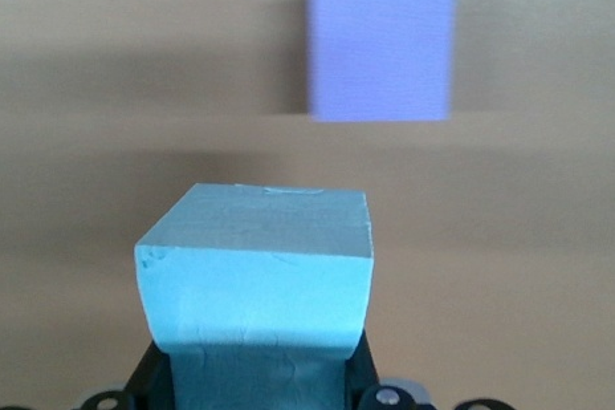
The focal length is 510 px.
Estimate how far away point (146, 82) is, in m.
0.28
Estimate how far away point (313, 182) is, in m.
0.29
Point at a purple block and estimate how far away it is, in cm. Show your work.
Position in the image: (381, 52)
Edges: (309, 51), (452, 51)
Size in the image = 452 - 309 = 143 px
Real size ≈ 5.8 cm
Distance = focal length · real size / size in the image = 510 · 5.8 / 143 = 20.7 cm
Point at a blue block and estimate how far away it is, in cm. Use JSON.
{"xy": [257, 285], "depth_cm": 13.1}
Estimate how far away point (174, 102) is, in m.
0.28
